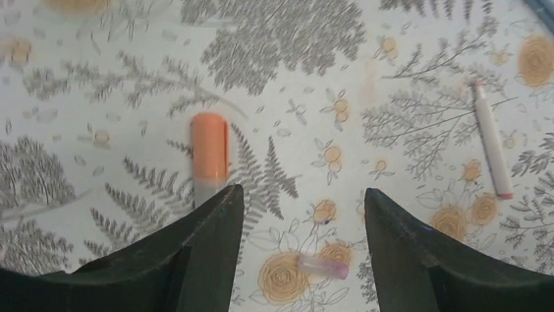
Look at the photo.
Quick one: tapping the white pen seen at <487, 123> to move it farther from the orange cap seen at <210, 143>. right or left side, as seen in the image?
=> left
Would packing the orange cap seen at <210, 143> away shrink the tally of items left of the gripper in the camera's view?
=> yes
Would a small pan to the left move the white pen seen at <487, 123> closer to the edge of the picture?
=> yes
